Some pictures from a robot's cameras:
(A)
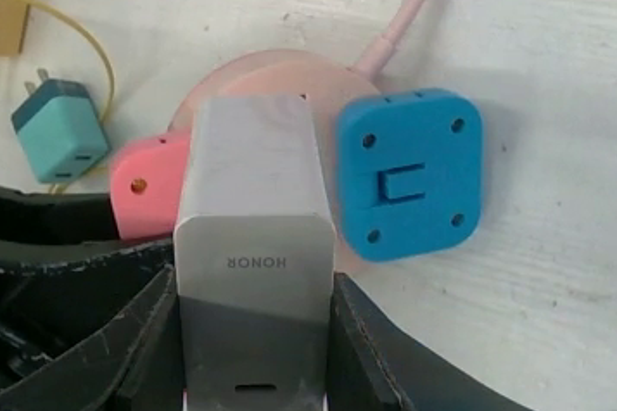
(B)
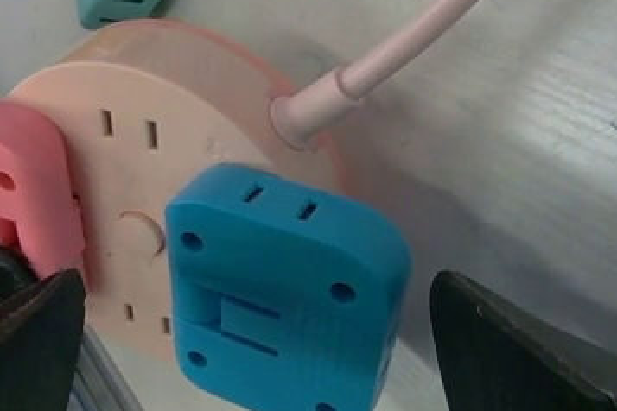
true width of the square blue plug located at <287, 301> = 0.052 m.
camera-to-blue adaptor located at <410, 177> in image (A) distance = 0.263 m.
